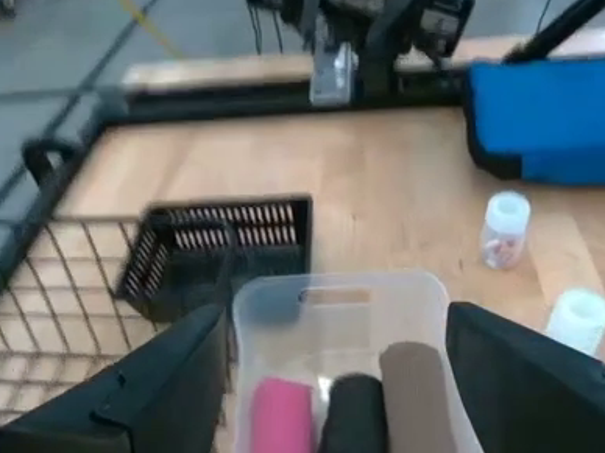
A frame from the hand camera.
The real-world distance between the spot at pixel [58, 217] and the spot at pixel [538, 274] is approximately 483 mm.
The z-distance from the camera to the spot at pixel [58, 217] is 546 mm.
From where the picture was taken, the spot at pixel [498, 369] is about 85 mm away.
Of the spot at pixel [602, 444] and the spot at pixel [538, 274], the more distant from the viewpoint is the spot at pixel [538, 274].
